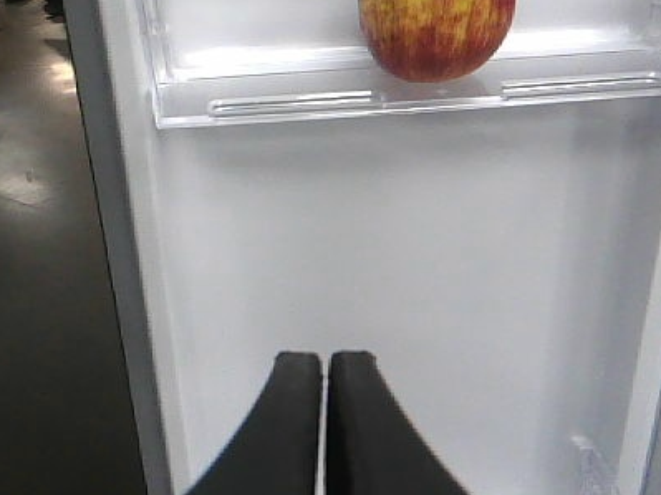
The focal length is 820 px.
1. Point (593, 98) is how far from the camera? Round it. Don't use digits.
Thirty-nine centimetres
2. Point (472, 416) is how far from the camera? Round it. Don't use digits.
Fifty-eight centimetres
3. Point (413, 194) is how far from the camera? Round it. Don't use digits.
Forty-eight centimetres
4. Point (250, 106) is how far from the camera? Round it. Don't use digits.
Thirty-seven centimetres
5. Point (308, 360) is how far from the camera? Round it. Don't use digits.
Twelve centimetres
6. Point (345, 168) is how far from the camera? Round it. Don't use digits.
Forty-six centimetres
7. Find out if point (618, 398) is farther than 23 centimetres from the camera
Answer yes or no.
Yes
